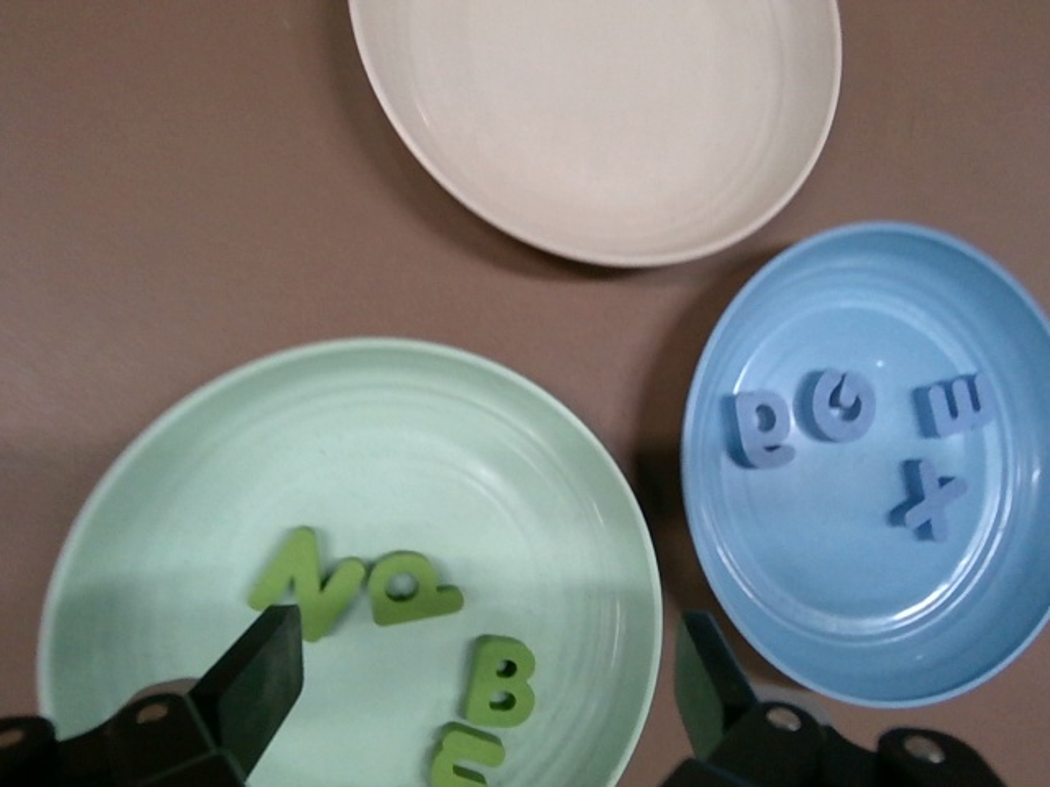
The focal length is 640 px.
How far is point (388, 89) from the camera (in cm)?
22.3
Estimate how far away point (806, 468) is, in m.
0.274
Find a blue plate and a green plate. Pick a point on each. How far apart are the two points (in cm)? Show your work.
Blue plate: at (876, 556), depth ≈ 27.9 cm
Green plate: at (381, 443), depth ≈ 23.1 cm
Difference across the image ≈ 21.4 cm
Depth difference = 27.9 - 23.1 = 4.8 cm
Total distance = √(difference across the image² + depth difference²) = √(21.4² + 4.8²) = 21.9 cm
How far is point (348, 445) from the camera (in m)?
0.228
